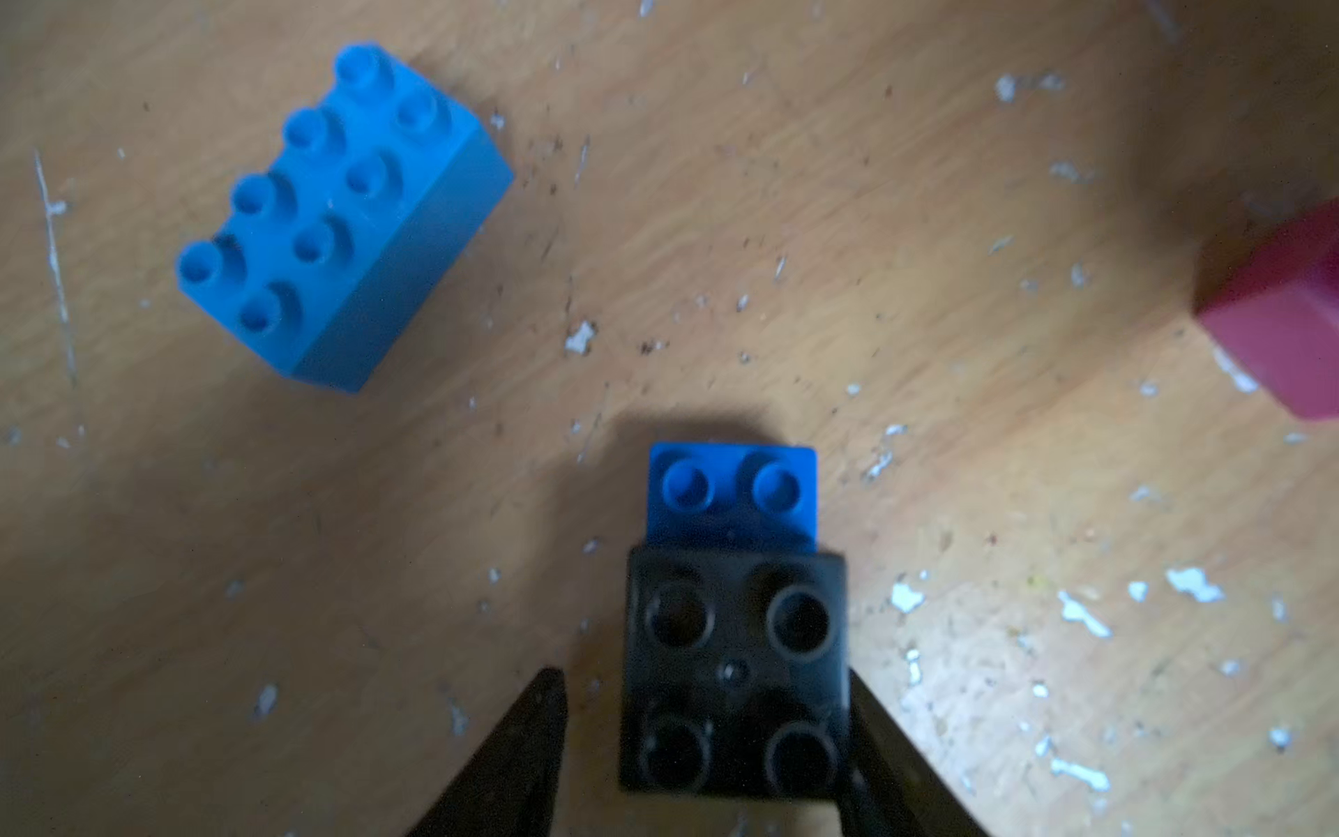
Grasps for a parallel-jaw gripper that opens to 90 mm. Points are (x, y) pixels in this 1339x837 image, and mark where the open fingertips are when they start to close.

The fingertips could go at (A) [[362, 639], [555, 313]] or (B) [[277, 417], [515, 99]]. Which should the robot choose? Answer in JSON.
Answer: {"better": "B", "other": "misses"}

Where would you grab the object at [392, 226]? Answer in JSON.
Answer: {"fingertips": [[319, 451], [425, 47]]}

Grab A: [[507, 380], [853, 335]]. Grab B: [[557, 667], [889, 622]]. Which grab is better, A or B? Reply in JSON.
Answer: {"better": "B", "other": "misses"}

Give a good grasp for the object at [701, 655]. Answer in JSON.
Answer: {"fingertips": [[586, 583], [873, 595]]}

